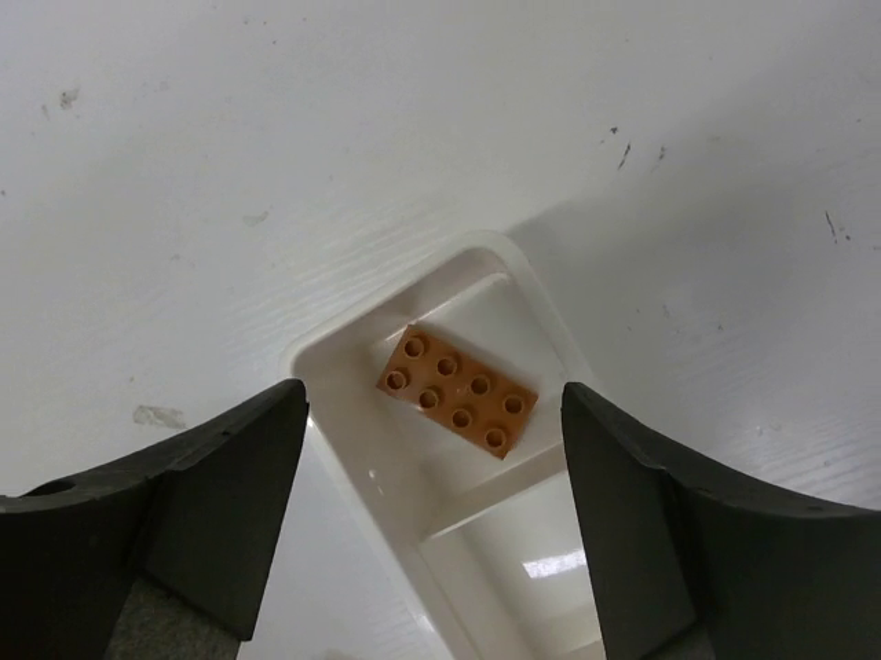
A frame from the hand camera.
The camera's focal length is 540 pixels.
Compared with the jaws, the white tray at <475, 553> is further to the right in the image.
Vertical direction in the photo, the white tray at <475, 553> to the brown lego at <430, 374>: up.
